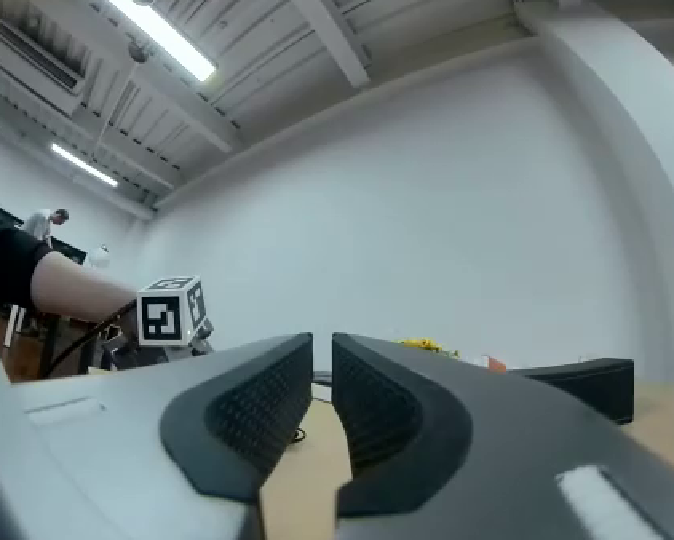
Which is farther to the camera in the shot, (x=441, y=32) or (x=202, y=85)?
(x=202, y=85)

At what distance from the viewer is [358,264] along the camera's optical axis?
1.279 metres

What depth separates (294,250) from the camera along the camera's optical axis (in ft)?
5.070

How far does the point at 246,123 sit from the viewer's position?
2073 mm

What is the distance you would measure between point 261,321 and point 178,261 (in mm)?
1643

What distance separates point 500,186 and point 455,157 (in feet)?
0.917

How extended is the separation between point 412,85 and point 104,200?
502.8 cm

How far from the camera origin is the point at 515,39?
2.788 ft

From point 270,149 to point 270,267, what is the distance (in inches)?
45.87

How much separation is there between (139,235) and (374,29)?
4.720 meters

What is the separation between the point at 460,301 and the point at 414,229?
1.314 feet

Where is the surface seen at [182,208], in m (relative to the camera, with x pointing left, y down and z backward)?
(2.035, -0.738, -2.762)

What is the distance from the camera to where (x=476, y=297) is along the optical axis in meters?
0.945

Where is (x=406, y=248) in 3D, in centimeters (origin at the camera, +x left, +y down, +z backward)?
(-33.8, -9.8, -115.2)

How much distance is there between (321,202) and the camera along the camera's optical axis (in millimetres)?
1508

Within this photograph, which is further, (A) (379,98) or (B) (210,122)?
(B) (210,122)

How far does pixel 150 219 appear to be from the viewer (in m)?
3.473

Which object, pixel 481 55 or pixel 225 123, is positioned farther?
pixel 225 123

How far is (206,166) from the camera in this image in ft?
8.106

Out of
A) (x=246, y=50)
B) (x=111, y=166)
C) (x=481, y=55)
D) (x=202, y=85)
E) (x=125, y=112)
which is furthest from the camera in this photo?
(x=111, y=166)

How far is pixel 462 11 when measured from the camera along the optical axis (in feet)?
3.031

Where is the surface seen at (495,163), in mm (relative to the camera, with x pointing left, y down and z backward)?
(-774, -476, -964)

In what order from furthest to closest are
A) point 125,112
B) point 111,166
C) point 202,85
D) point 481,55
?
point 111,166 → point 125,112 → point 202,85 → point 481,55
